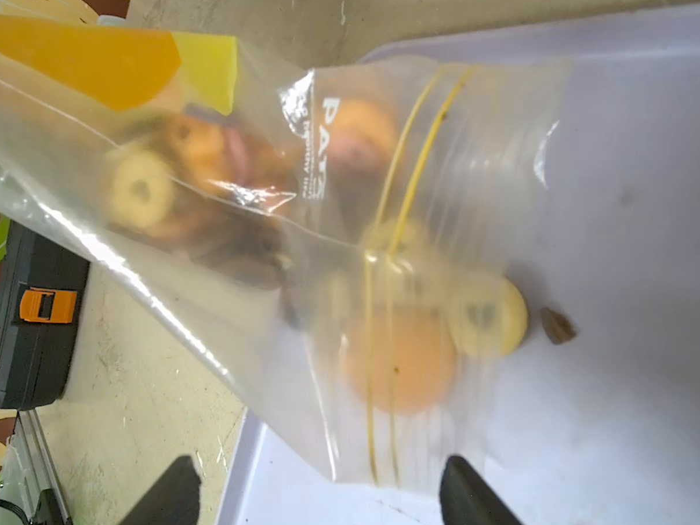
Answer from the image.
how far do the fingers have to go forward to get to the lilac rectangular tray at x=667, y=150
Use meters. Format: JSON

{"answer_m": 0.064}

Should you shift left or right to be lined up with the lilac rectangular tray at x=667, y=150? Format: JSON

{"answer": "right"}

